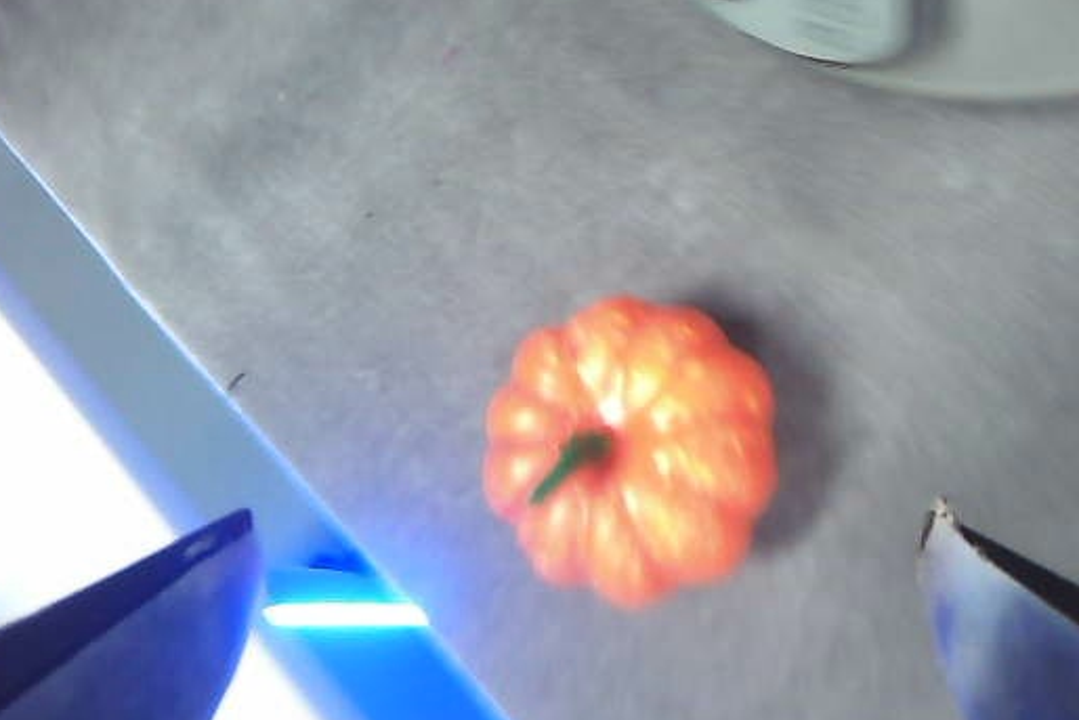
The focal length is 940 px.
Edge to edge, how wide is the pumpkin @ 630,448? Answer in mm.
81
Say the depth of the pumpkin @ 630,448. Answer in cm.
25.1
